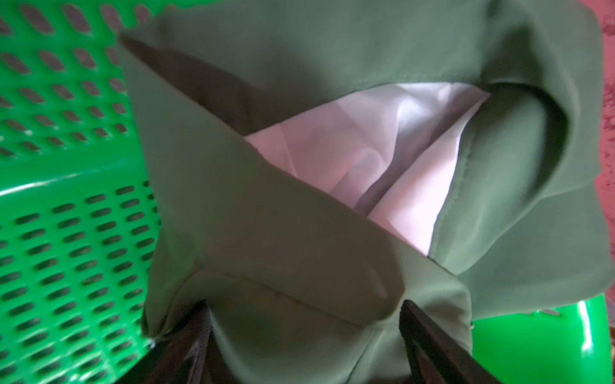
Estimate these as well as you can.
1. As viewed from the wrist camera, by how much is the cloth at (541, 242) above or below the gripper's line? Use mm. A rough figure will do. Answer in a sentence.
The gripper-frame vertical offset from the gripper line to the cloth at (541, 242) comes out to 13 mm up.
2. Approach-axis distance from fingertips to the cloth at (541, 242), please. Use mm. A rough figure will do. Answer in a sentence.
Along the tool axis, the cloth at (541, 242) sits beyond the tool tip by 29 mm.
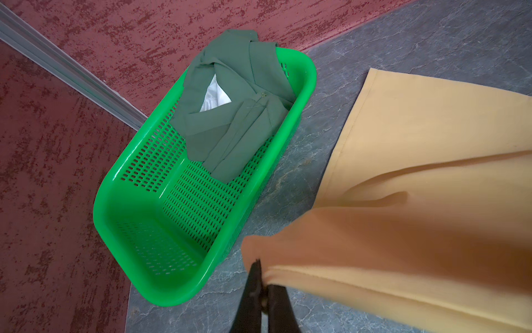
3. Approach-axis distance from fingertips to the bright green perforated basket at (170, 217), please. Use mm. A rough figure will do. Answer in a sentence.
Along the tool axis, the bright green perforated basket at (170, 217) sits beyond the tool tip by 219 mm.
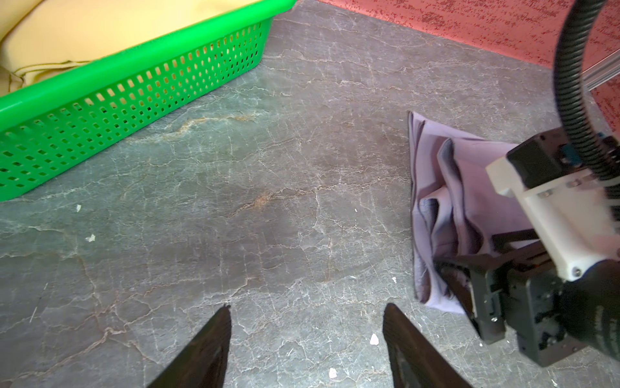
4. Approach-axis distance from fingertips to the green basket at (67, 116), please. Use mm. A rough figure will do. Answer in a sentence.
Along the tool axis, the green basket at (67, 116) sits beyond the tool tip by 92 mm.
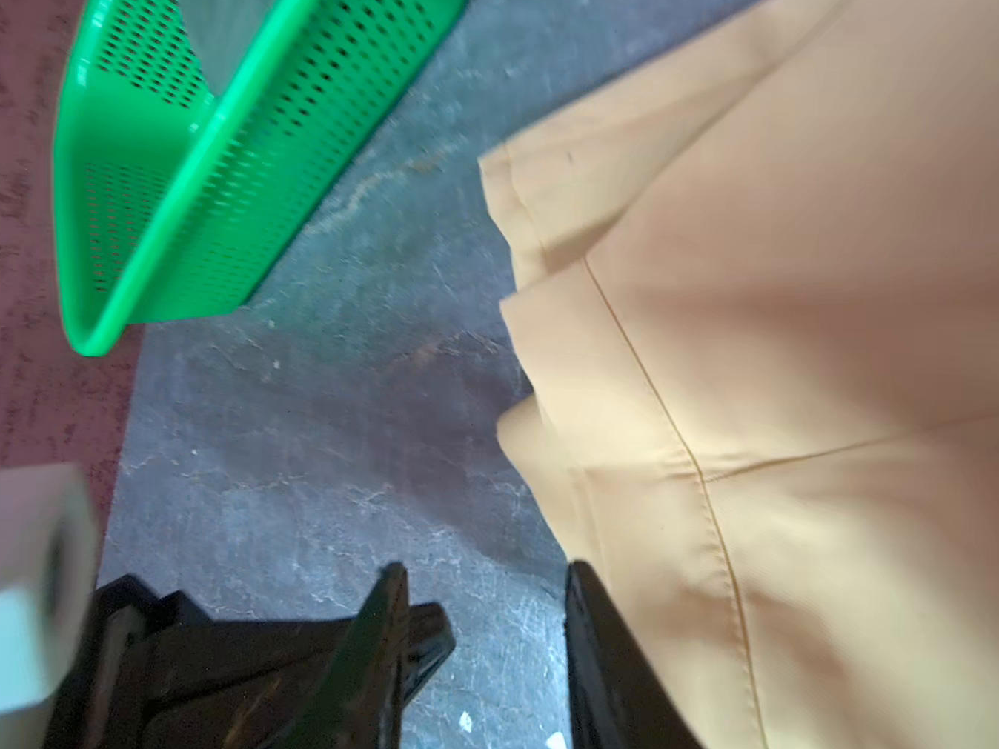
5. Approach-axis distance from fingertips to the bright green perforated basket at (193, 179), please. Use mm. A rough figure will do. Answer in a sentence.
Along the tool axis, the bright green perforated basket at (193, 179) sits beyond the tool tip by 178 mm.
